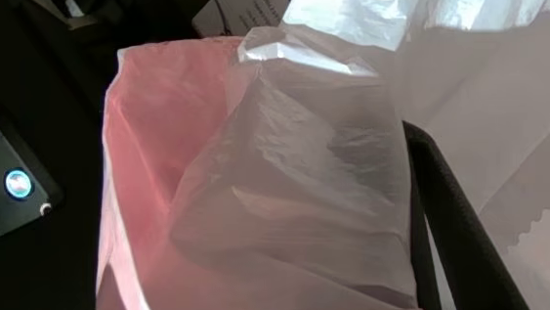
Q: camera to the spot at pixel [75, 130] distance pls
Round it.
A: Roughly 33 centimeters
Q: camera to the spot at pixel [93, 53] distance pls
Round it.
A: Roughly 41 centimeters
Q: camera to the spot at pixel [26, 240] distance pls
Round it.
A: Roughly 26 centimeters
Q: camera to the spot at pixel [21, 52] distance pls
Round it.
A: Roughly 33 centimeters
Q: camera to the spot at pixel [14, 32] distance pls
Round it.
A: Roughly 33 centimeters
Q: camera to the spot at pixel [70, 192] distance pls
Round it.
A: Roughly 30 centimeters
